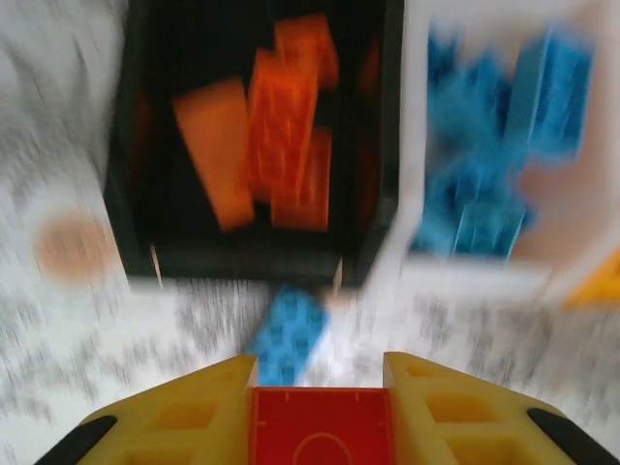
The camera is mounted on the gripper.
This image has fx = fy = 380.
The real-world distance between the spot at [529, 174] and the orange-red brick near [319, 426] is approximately 223 mm.
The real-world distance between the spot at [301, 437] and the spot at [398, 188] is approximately 112 mm.
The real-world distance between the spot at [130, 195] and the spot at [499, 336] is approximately 236 mm.
